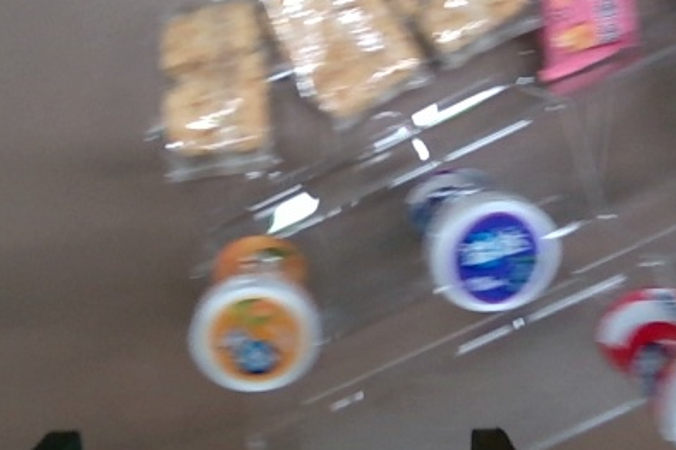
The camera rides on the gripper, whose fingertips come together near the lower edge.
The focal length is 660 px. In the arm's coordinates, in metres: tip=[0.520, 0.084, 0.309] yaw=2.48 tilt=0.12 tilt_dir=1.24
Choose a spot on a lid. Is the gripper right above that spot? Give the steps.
Lid: at (254, 335)
Where the gripper would land: (294, 178)
Offset right in the image ≈ -0.019 m
Offset up in the image ≈ -0.041 m
Image right, in the arm's axes = (cos(yaw), sin(yaw)) = (cos(2.48), sin(2.48)) = (-0.789, 0.614)
Image up, in the arm's axes = (-sin(yaw), cos(yaw)) = (-0.614, -0.789)
Move = offset right × image right + offset up × image up = -0.019 × (-0.789, 0.614) + (-0.041) × (-0.614, -0.789) = (0.040, 0.021) m
New position = tip + move = (0.520, 0.084) + (0.040, 0.021) = (0.560, 0.105) m
Length of the move = √(0.040² + 0.021²) = 0.045 m
Lined up (within 0.02 m)? 0.045 ≥ 0.02, so no
